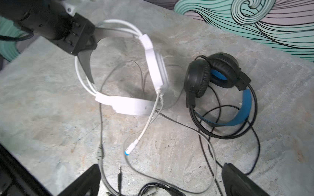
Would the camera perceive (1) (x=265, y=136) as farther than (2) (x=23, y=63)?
No

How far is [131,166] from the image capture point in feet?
1.083

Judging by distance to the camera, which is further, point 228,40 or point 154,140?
point 228,40

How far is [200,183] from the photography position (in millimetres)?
303

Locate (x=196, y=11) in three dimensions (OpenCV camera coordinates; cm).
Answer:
(16.6, -33.2, 51.0)

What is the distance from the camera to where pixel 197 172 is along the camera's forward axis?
0.312 m

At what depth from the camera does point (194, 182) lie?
0.305 metres

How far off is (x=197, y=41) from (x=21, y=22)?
45.9cm

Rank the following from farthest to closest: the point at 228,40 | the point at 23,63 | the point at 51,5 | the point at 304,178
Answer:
the point at 23,63, the point at 228,40, the point at 304,178, the point at 51,5

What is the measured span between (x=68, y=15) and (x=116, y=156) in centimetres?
30.9

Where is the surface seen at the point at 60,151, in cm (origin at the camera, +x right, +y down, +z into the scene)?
(-27.5, 14.2, 36.0)

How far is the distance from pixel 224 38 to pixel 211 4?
5.08 inches

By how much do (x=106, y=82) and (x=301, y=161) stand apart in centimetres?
59.4

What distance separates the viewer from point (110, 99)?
258mm

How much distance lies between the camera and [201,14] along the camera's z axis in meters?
0.508

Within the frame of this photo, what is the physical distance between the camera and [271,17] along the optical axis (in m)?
0.392

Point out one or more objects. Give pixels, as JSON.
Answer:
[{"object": "tangled pale cord", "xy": [215, 164]}, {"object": "black headphones", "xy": [216, 75]}]

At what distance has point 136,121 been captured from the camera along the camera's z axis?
374 millimetres
